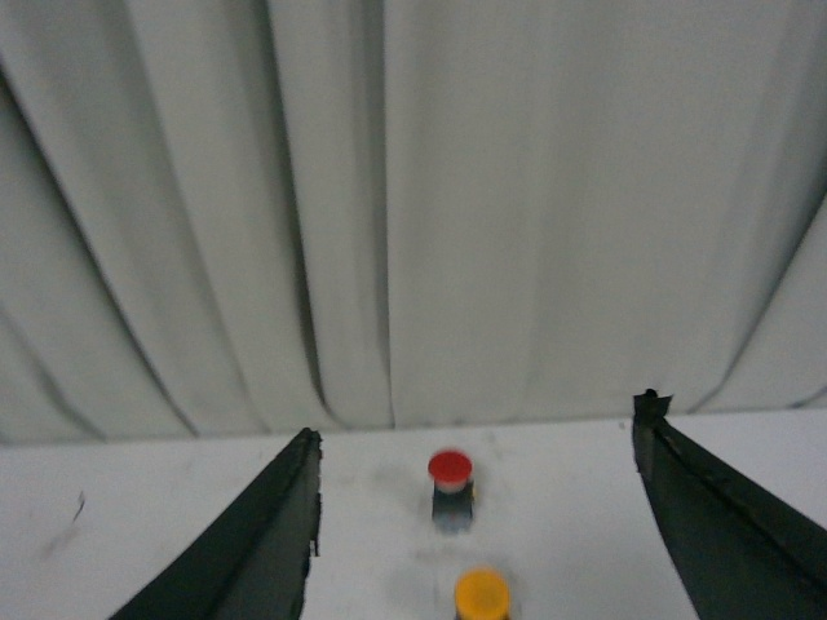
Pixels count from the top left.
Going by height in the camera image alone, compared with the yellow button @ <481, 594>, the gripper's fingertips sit higher.
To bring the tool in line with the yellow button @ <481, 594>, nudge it right.
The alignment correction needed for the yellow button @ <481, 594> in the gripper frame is 0.04 m right and 0.28 m down.
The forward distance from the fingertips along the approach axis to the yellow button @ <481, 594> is 0.14 m.
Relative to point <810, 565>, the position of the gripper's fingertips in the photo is higher.
